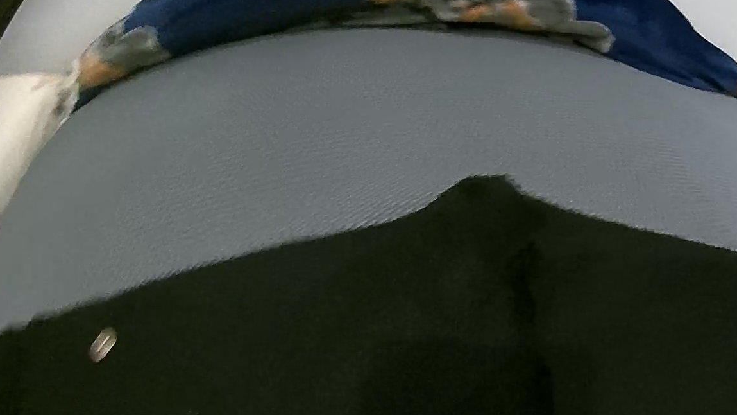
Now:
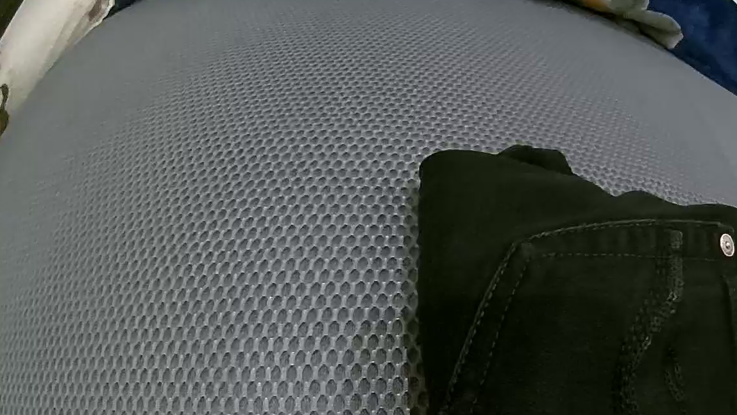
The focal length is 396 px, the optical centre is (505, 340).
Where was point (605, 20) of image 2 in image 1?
[538, 39]
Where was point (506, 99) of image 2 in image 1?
[457, 136]
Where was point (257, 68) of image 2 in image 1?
[227, 145]
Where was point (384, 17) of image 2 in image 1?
[333, 77]
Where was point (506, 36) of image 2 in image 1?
[448, 75]
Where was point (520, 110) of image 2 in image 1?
[471, 144]
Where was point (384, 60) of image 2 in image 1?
[341, 119]
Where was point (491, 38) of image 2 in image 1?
[434, 79]
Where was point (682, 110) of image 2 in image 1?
[625, 109]
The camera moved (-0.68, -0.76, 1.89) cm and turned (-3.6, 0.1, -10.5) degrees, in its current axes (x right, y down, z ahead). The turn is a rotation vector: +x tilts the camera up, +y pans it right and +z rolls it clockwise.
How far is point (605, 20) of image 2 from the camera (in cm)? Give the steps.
Same point in image 1: (538, 39)
Lens distortion: too large to triangulate
Depth by eye ≈ 32.8 cm
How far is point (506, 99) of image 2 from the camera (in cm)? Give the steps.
Same point in image 1: (457, 136)
Lens distortion: too large to triangulate
Depth by eye ≈ 20.9 cm
